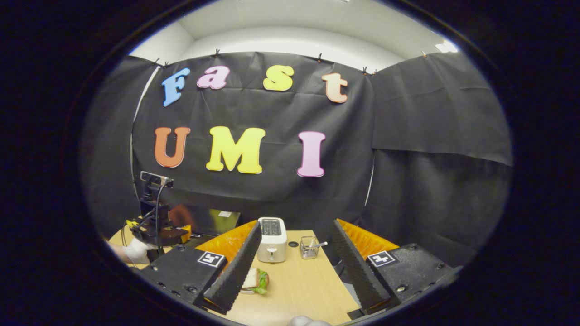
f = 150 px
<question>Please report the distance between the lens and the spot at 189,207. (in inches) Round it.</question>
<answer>~22 in</answer>
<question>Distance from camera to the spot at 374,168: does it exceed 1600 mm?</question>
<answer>no</answer>
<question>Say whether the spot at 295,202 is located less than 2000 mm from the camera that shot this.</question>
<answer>yes</answer>
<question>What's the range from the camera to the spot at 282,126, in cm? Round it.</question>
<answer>~84 cm</answer>
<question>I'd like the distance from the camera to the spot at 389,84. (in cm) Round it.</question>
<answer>~68 cm</answer>
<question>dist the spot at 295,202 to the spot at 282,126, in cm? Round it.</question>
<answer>~53 cm</answer>
